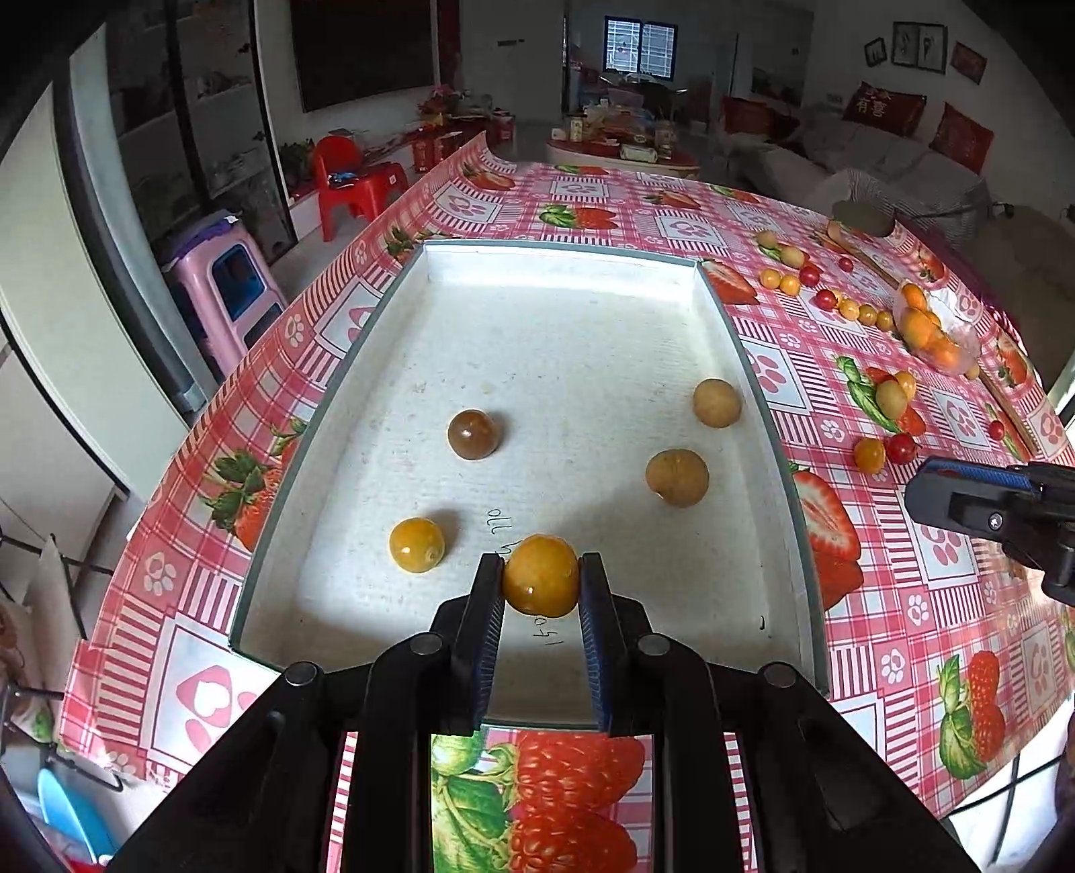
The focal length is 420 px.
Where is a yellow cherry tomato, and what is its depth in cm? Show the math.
Pixel: (541, 583)
Endpoints: (541, 534), (541, 616)
Size in the image = 616 - 534 = 82 px
True size ≈ 2.3 cm
Depth = focal length × true size / size in the image = 420 × 2.3 / 82 = 11.8 cm
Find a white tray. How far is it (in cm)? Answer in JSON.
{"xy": [538, 283], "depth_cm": 29.0}
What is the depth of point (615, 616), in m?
0.089
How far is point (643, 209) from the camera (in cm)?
42.5
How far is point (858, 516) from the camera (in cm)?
18.0
